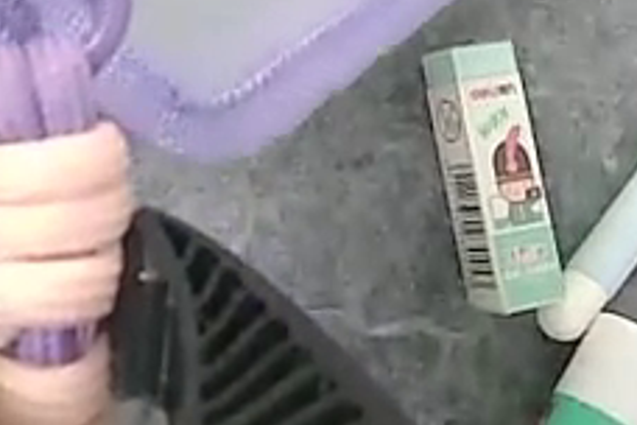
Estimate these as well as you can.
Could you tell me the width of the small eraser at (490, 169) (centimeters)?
2.1 centimeters.
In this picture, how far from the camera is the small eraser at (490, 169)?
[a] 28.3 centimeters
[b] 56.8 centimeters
a
